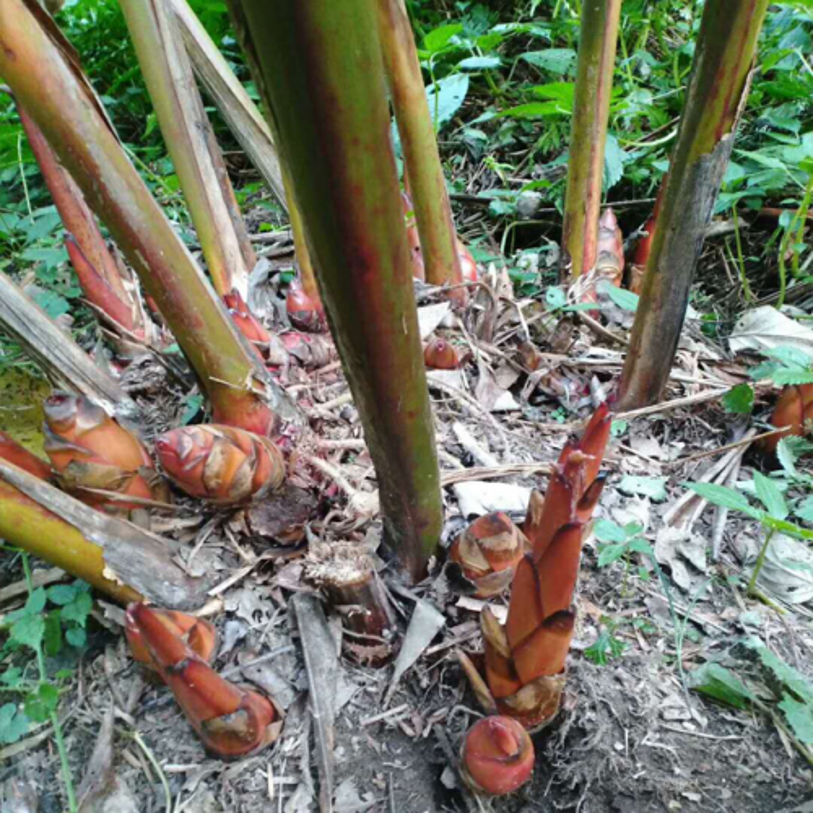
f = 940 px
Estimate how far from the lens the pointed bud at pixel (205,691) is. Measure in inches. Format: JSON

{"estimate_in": 19.3}

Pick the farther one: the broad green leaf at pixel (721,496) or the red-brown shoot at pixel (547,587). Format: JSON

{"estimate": "broad green leaf"}

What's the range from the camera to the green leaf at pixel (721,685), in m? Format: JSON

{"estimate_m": 0.527}

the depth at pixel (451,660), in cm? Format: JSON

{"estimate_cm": 55.0}

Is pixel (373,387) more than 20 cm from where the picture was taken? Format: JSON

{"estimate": true}

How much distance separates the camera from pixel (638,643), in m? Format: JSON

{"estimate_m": 0.557}

